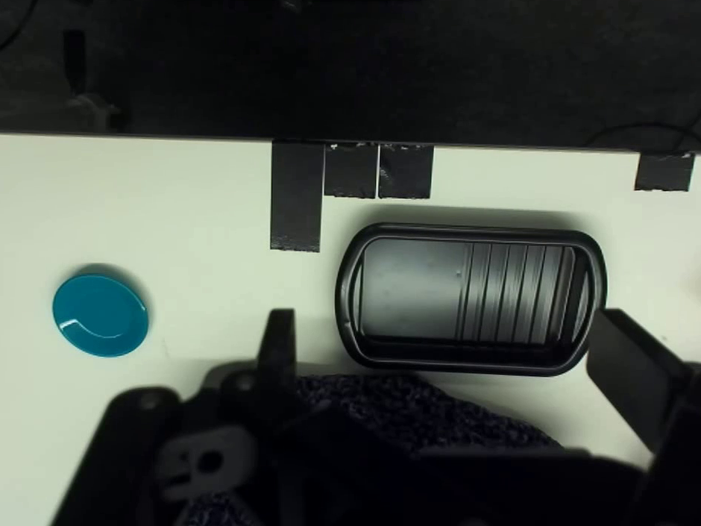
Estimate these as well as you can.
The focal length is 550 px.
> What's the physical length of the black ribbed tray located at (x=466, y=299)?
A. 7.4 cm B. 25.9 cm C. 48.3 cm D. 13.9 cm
B
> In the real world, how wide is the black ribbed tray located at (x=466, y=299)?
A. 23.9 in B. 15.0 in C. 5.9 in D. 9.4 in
C
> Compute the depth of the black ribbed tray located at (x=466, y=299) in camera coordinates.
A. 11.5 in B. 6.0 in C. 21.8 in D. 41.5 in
C
